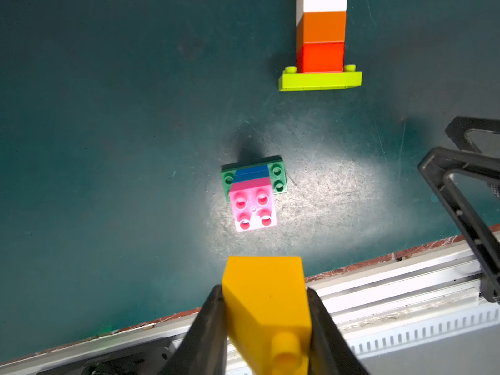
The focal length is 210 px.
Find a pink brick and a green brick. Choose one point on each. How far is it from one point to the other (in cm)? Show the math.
Pink brick: pixel (251, 194), depth ≈ 19.0 cm
Green brick: pixel (276, 166), depth ≈ 20.3 cm
Difference in the image plane ≈ 3.4 cm
Depth difference = 20.3 - 19.0 = 1.3 cm
Total distance = √(difference in the image plane² + depth difference²) = √(3.4² + 1.3²) = 3.6 cm
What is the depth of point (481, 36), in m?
0.186
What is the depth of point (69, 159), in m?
0.207
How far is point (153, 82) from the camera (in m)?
0.189
